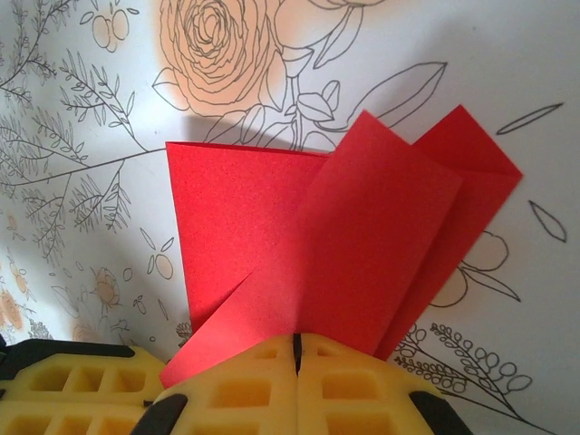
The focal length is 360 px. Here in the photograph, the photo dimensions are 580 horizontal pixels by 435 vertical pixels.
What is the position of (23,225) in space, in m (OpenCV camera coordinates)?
(-0.144, 0.004, 0.187)

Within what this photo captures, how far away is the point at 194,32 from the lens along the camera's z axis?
0.089 metres

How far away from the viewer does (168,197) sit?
0.365 ft

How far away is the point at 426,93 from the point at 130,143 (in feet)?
0.305

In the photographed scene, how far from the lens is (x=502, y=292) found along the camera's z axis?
0.064 meters

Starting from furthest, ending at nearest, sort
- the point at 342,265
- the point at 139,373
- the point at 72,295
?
the point at 72,295 > the point at 139,373 > the point at 342,265

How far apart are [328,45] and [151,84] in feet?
0.190

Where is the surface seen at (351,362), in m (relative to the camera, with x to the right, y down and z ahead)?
(0.012, 0.030, 0.074)

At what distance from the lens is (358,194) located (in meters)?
0.071

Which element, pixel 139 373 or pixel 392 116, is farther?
pixel 139 373

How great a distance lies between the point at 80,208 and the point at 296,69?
117 millimetres

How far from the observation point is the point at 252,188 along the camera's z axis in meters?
0.088

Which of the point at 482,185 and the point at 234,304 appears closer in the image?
the point at 482,185

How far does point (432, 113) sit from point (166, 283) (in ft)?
0.333

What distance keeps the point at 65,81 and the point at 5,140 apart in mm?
73

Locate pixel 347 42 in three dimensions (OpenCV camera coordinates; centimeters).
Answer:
(1.1, -3.4, 6.8)

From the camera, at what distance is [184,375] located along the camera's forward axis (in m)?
0.119

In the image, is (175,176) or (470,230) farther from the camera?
(175,176)

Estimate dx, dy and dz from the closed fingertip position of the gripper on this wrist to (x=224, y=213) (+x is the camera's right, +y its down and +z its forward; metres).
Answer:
(-0.020, -0.037, 0.002)

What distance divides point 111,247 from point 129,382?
0.051 metres

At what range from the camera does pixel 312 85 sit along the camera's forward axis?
7.5cm

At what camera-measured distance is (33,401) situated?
108 millimetres

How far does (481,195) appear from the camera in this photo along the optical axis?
0.062 meters

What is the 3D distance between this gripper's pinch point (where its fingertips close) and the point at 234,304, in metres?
0.022

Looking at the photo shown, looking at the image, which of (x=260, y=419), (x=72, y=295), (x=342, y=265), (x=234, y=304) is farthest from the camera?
(x=72, y=295)

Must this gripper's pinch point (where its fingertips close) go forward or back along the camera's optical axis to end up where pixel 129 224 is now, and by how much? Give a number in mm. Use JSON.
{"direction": "forward", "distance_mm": 35}

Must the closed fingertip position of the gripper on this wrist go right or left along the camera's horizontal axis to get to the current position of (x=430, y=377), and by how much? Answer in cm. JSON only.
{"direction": "right", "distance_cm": 2.9}
